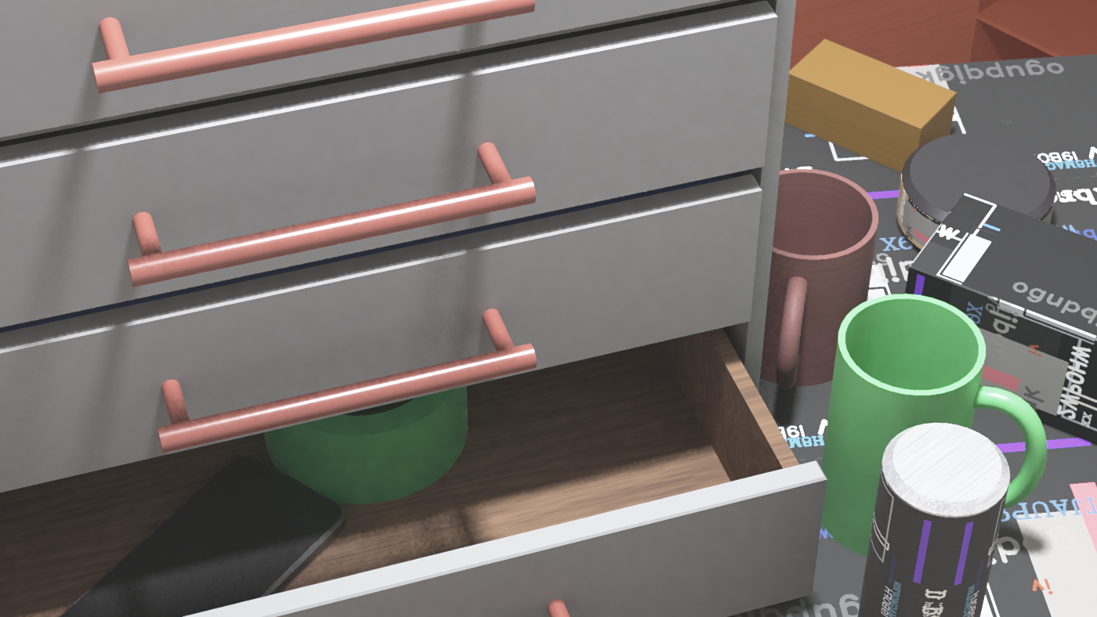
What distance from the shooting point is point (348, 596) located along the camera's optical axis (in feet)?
2.916

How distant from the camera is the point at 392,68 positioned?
98.1cm

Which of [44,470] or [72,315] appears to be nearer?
[44,470]

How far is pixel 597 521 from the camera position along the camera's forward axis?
0.919 m

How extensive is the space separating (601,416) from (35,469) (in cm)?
29.6

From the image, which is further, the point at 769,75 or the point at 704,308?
the point at 704,308

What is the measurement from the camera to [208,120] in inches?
32.42

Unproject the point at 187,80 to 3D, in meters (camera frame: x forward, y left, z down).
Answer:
(0.805, 0.137, -0.086)

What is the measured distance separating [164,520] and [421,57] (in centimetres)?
30.8

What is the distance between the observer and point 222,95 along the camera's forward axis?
2.720 ft

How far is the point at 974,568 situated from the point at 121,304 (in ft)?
1.344

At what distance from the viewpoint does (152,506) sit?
1.031 meters

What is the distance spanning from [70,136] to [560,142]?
0.200 meters

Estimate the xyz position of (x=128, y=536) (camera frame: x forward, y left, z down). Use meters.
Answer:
(1.017, 0.201, 0.109)

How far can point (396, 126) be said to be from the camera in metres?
0.851

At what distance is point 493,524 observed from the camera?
102.2 cm

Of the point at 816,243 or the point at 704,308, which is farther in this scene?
the point at 816,243
